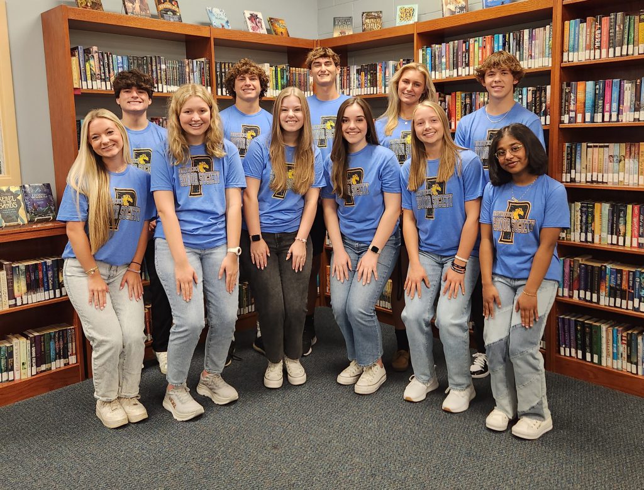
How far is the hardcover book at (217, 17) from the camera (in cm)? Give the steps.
Opposite edges: (207, 7), (230, 28)
True size ≈ 21.8 cm
Size in pixels = √((230 - 207)² + (28 - 7)²) = 31 px
Focal length ≈ 590 px
Depth = focal length · true size / size in pixels = 590 · 21.8 / 31 = 414.9 cm
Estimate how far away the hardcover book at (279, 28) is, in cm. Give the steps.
Opposite edges: (267, 18), (289, 36)
True size ≈ 21.1 cm
Size in pixels = √((289 - 267)² + (36 - 18)²) = 28 px
Depth = focal length · true size / size in pixels = 590 · 21.1 / 28 = 444.6 cm
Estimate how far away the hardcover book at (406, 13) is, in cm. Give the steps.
Opposite edges: (395, 14), (417, 14)
True size ≈ 15.4 cm
Size in pixels = 417 - 395 = 22 px
Depth = focal length · true size / size in pixels = 590 · 15.4 / 22 = 413.0 cm
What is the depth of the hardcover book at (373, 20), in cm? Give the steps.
Opposite edges: (372, 11), (372, 30)
True size ≈ 14.6 cm
Size in pixels = 30 - 11 = 19 px
Depth = focal length · true size / size in pixels = 590 · 14.6 / 19 = 453.4 cm
